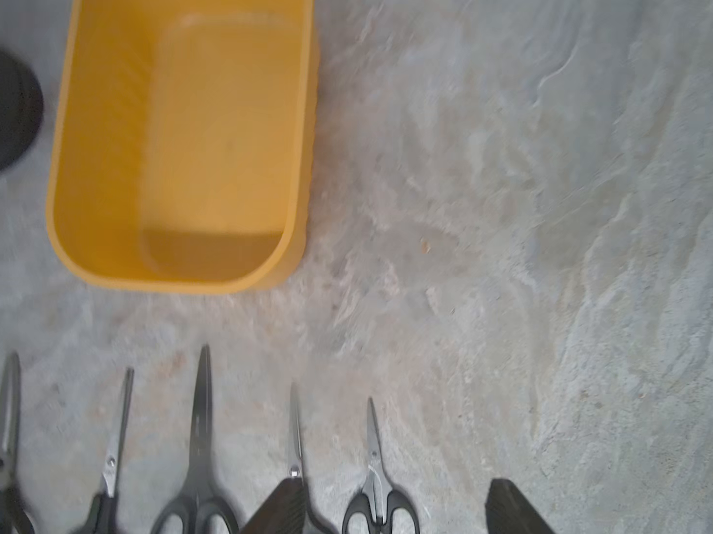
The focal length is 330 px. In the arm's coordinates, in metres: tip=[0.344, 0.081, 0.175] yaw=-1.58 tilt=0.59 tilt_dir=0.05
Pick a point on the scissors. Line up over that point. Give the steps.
Scissors: pixel (199, 504)
Where the gripper would land: (403, 401)
Offset right in the image ~ -0.161 m
Offset up in the image ~ -0.076 m
Image right, in the arm's axes = (cos(yaw), sin(yaw)) = (cos(-1.58), sin(-1.58)) = (-0.009, -1.000)
Image up, in the arm's axes = (-sin(yaw), cos(yaw)) = (1.000, -0.009)
Move = offset right * image right + offset up * image up = -0.161 * (-0.009, -1.000) + (-0.076) * (1.000, -0.009) = (-0.075, 0.162) m
Goal = tip + move = (0.344, 0.081) + (-0.075, 0.162) = (0.269, 0.243) m
Length of the move = sqrt((-0.075)**2 + 0.162**2) = 0.179 m
Already lined up (within 0.02 m)? 0.179 >= 0.02, so no
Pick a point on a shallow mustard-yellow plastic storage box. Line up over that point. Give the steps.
Shallow mustard-yellow plastic storage box: pixel (179, 184)
Where the gripper would land: (403, 401)
Offset right in the image ~ -0.193 m
Offset up in the image ~ 0.168 m
Image right, in the arm's axes = (cos(yaw), sin(yaw)) = (cos(-1.58), sin(-1.58)) = (-0.009, -1.000)
Image up, in the arm's axes = (-sin(yaw), cos(yaw)) = (1.000, -0.009)
Move = offset right * image right + offset up * image up = -0.193 * (-0.009, -1.000) + 0.168 * (1.000, -0.009) = (0.170, 0.191) m
Goal = tip + move = (0.344, 0.081) + (0.170, 0.191) = (0.514, 0.272) m
Length of the move = sqrt(0.170**2 + 0.191**2) = 0.256 m
Already lined up (within 0.02 m)? 0.256 >= 0.02, so no
